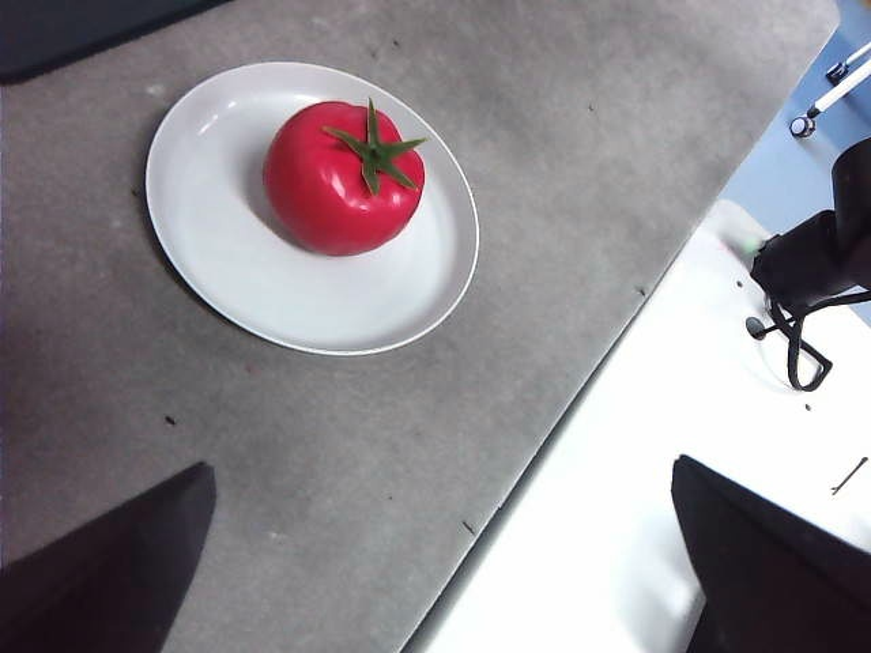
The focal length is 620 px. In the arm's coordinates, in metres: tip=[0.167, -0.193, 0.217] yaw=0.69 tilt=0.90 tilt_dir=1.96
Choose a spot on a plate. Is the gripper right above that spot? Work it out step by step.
Plate: pixel (370, 302)
Spot straight below the gripper: (300, 579)
Offset right in the picture ~ 0.023 m
Offset up in the picture ~ 0.147 m
Picture right, in the arm's axes = (cos(yaw), sin(yaw)) = (cos(0.69), sin(0.69)) = (0.771, 0.637)
Picture up, in the arm's axes = (-sin(yaw), cos(yaw)) = (-0.637, 0.771)
Move = offset right * picture right + offset up * picture up = 0.023 * (0.771, 0.637) + 0.147 * (-0.637, 0.771) = (-0.076, 0.128) m
Goal = tip + move = (0.167, -0.193) + (-0.076, 0.128) = (0.091, -0.065) m
Length of the move = sqrt((-0.076)**2 + 0.128**2) = 0.149 m
Lined up (within 0.02 m)? 0.149 >= 0.02, so no
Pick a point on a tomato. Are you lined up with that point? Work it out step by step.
Tomato: pixel (343, 182)
Spot straight below the gripper: (300, 579)
Offset right in the picture ~ -0.007 m (as if seen from straight overhead; perspective puts the point's pixel right of the landing spot)
Offset up in the picture ~ 0.178 m
Picture right, in the arm's axes = (cos(yaw), sin(yaw)) = (cos(0.69), sin(0.69)) = (0.771, 0.637)
Picture up, in the arm's axes = (-sin(yaw), cos(yaw)) = (-0.637, 0.771)
Move = offset right * picture right + offset up * picture up = -0.007 * (0.771, 0.637) + 0.178 * (-0.637, 0.771) = (-0.119, 0.133) m
Goal = tip + move = (0.167, -0.193) + (-0.119, 0.133) = (0.048, -0.060) m
Length of the move = sqrt((-0.119)**2 + 0.133**2) = 0.178 m
Lined up (within 0.02 m)? 0.178 >= 0.02, so no
